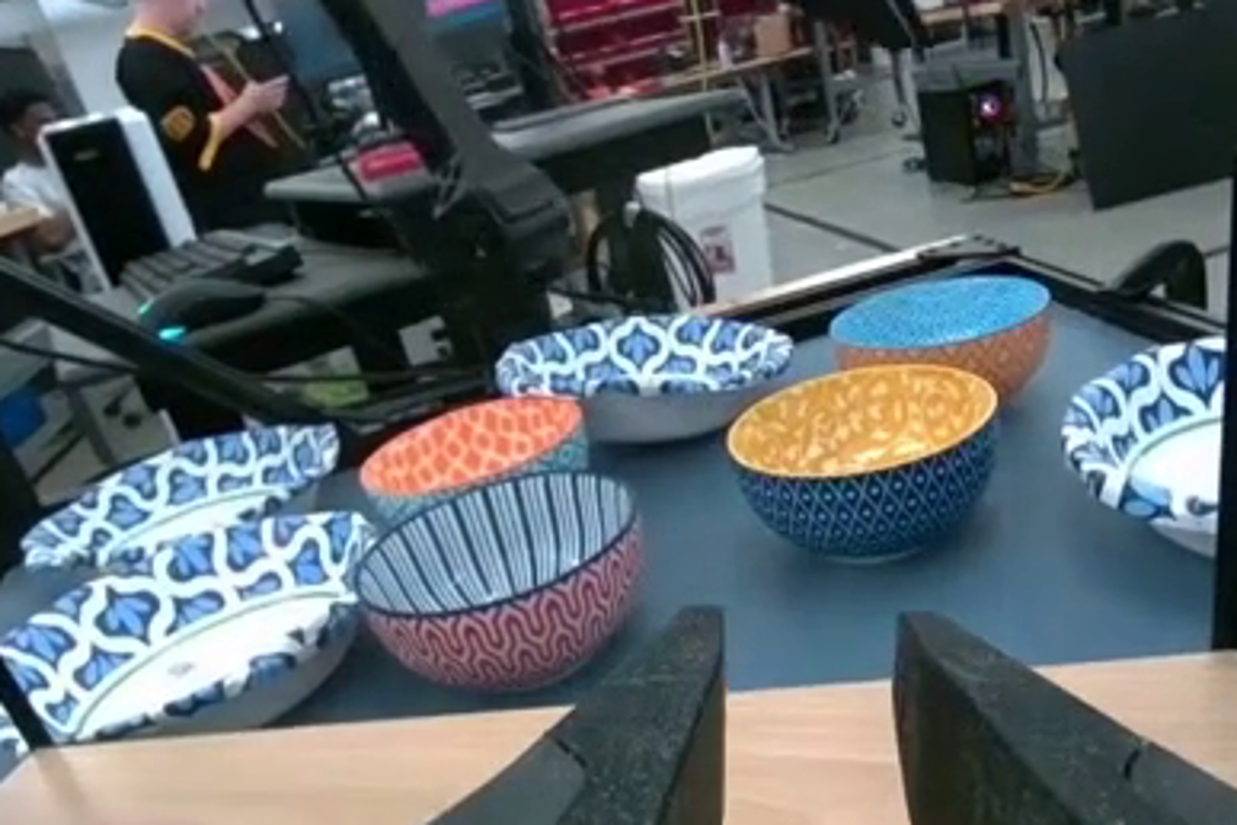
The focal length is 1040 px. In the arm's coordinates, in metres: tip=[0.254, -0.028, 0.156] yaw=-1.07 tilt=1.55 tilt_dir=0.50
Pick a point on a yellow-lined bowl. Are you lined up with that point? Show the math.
Yellow-lined bowl: at (826, 484)
Where the gripper would land if lowered vertically: below the picture
Offset right in the picture ≈ 0.012 m
Offset up in the picture ≈ 0.290 m
Picture right, in the arm's axes = (cos(yaw), sin(yaw)) = (cos(-1.07), sin(-1.07)) = (0.480, -0.877)
Picture up, in the arm's axes = (-sin(yaw), cos(yaw)) = (0.877, 0.480)
Move = offset right × picture right + offset up × picture up = 0.012 × (0.480, -0.877) + 0.290 × (0.877, 0.480) = (0.260, 0.129) m
New position = tip + move = (0.254, -0.028) + (0.260, 0.129) = (0.514, 0.101) m
Distance to move = √(0.260² + 0.129²) = 0.290 m
Lined up (within 0.02 m)? 0.290 ≥ 0.02, so no
